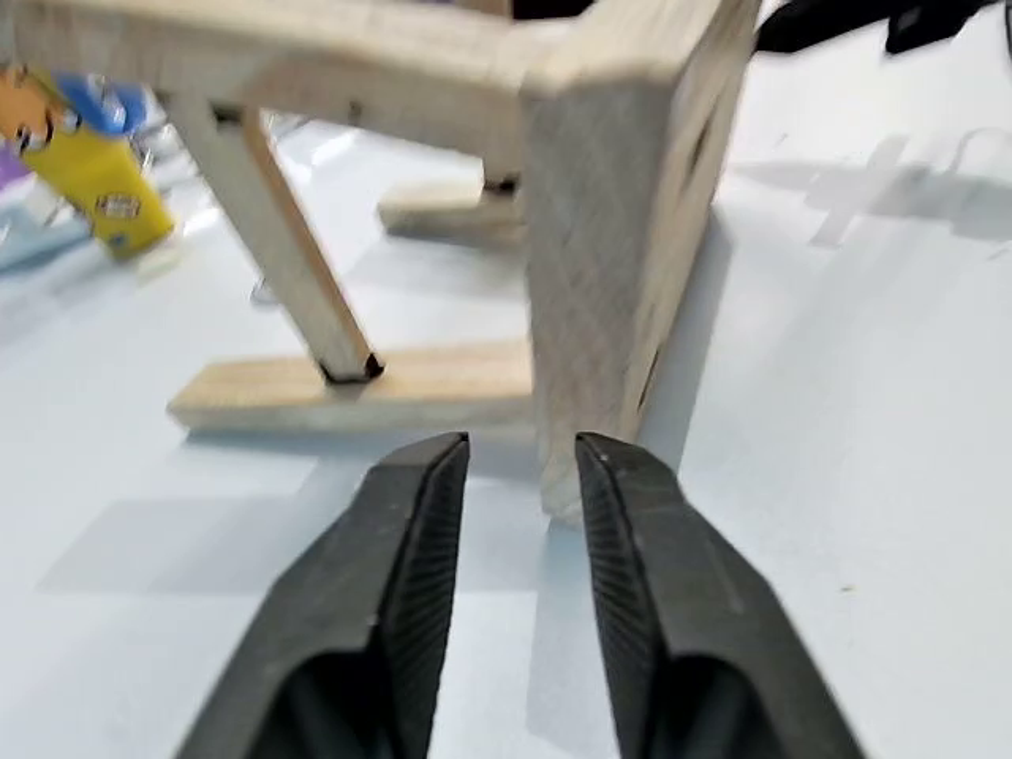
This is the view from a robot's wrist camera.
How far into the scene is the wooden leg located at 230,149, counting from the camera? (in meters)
0.145 meters
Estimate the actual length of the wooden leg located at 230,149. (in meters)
0.111 meters
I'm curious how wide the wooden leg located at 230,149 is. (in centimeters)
2.4 centimeters
